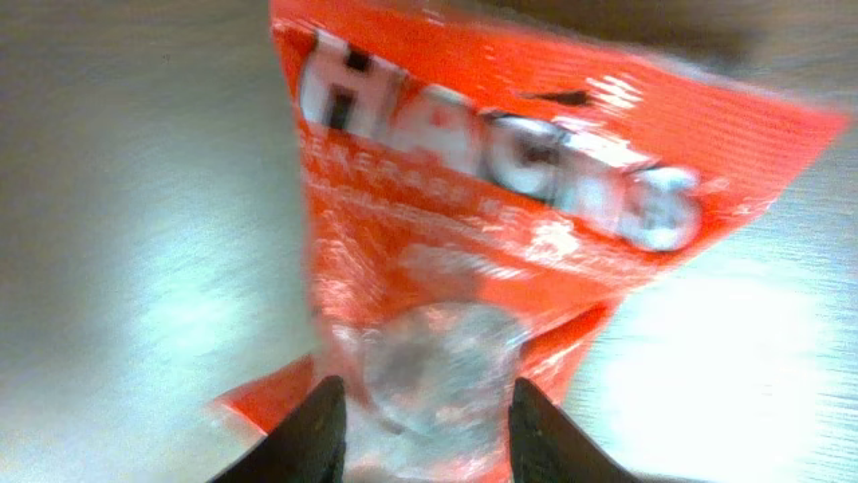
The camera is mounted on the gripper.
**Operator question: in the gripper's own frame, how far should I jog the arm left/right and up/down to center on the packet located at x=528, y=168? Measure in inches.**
right by 0.9 inches and up by 1.7 inches

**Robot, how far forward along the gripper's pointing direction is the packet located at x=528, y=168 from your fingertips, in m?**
0.027 meters

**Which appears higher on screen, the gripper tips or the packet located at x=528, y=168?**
the packet located at x=528, y=168

